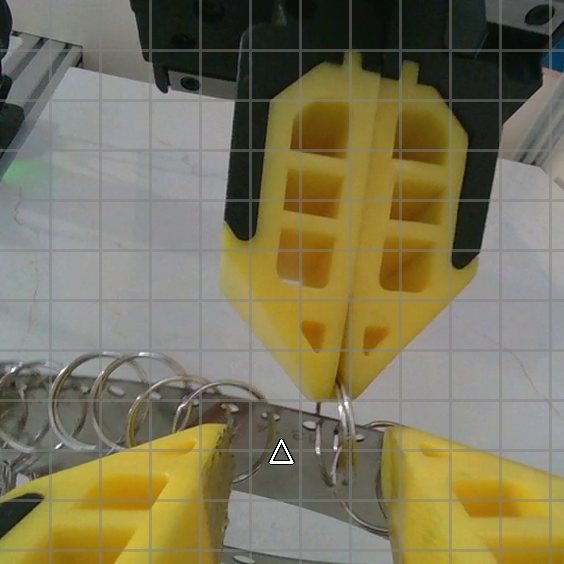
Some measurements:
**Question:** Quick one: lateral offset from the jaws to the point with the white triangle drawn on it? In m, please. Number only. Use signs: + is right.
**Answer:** -0.006

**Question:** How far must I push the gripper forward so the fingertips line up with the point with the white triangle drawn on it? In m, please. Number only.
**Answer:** 0.007

